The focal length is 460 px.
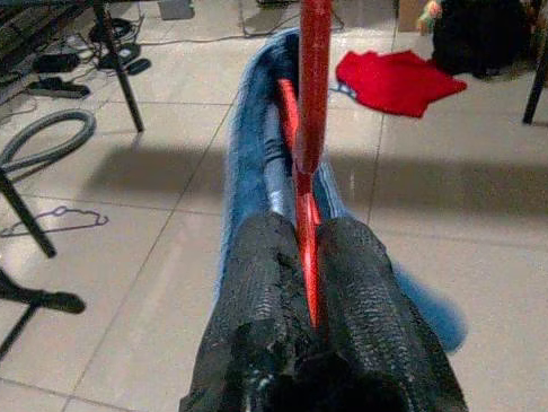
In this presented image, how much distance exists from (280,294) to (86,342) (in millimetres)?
1100

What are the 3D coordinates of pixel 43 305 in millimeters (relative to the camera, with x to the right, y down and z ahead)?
(-558, 240, 1109)

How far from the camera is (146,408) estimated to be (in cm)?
92.7

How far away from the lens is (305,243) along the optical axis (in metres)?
0.088

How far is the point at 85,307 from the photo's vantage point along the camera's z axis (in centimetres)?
109.6

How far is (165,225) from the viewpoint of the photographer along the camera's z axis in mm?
1234

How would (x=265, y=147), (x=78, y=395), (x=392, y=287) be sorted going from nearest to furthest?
(x=392, y=287) < (x=265, y=147) < (x=78, y=395)

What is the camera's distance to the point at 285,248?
7.7 centimetres

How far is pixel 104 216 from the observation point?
4.239ft

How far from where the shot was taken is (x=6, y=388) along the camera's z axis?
995mm

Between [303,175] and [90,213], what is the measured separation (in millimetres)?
1326

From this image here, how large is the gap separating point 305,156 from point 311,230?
1.5 centimetres

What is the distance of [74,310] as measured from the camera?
108.7 centimetres

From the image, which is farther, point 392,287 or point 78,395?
point 78,395

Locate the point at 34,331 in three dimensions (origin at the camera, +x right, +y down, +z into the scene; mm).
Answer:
(-562, 293, 1075)

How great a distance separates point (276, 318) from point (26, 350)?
1.177m

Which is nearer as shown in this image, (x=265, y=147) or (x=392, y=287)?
(x=392, y=287)

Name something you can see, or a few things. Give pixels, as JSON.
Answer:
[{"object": "red hanger", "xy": [315, 105]}]
